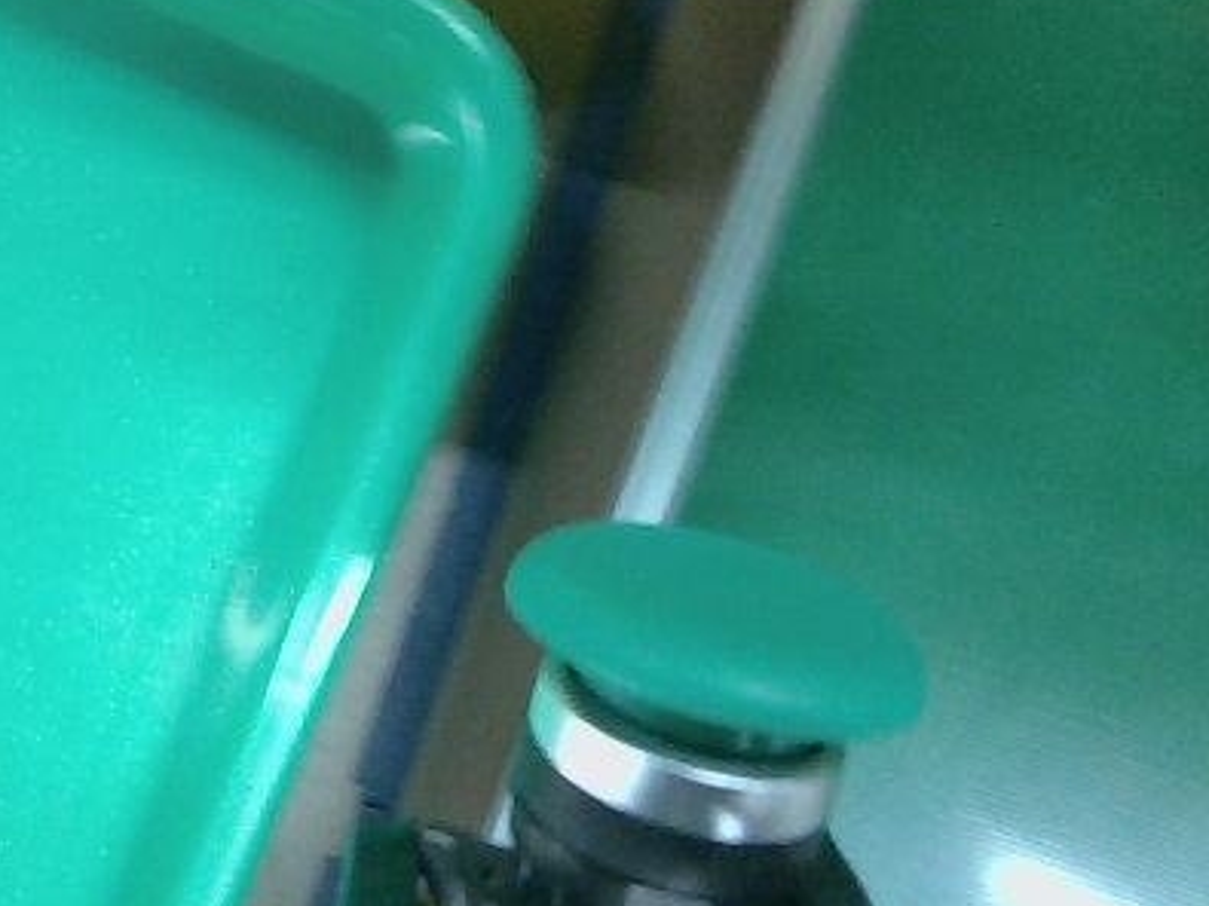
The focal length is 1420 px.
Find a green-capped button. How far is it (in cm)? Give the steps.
Pixel: (705, 628)
Edge pixels: (505, 590), (922, 671)
Apparent span = √((922 - 505)² + (671 - 590)²) = 425 px
True span ≈ 4.0 cm
Depth = focal length · true span / apparent span = 1420 · 4.0 / 425 = 13.4 cm
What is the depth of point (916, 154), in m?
0.171
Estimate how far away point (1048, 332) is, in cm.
17.6
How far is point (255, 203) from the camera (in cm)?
23.7
